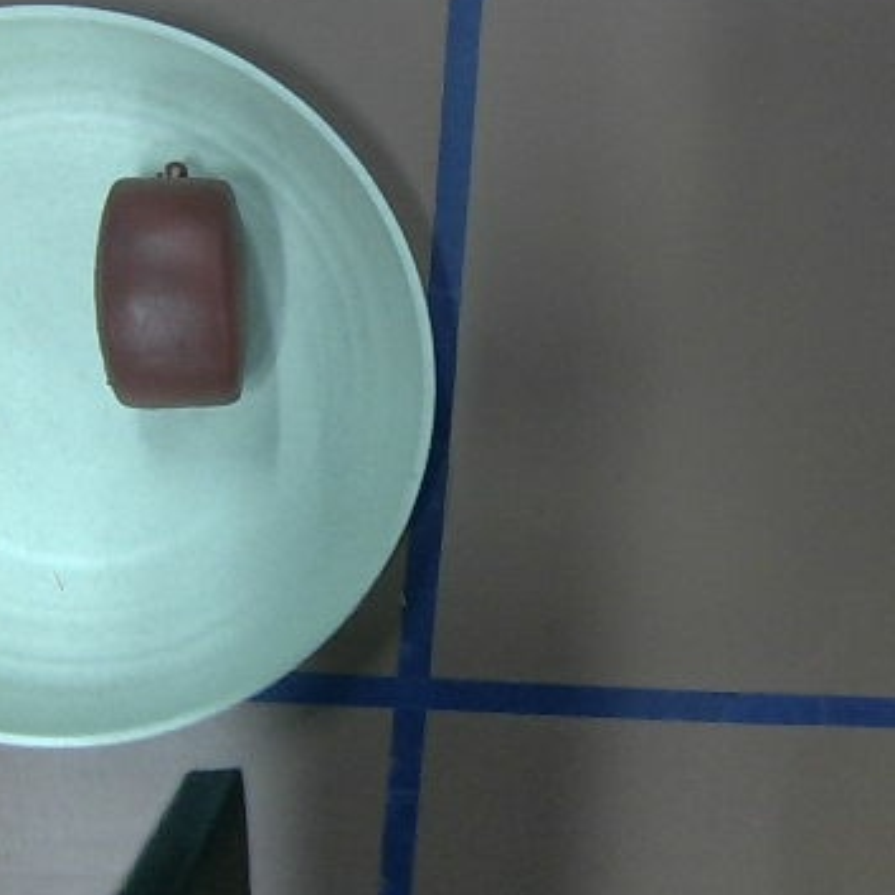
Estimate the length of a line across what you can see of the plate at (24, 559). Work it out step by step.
Real size ≈ 20.1 cm
Edges: (60, 8), (60, 744)
Size in the image = 744 - 8 = 736 px
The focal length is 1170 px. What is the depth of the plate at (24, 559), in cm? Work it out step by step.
Depth = focal length × real size / size in the image = 1170 × 20.1 / 736 = 32.0 cm
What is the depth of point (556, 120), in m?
0.35
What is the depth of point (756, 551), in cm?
37.0
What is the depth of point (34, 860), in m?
0.35
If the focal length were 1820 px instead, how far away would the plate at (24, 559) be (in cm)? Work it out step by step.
Depth = focal length × real size / size in the image = 1820 × 20.1 / 736 = 49.7 cm
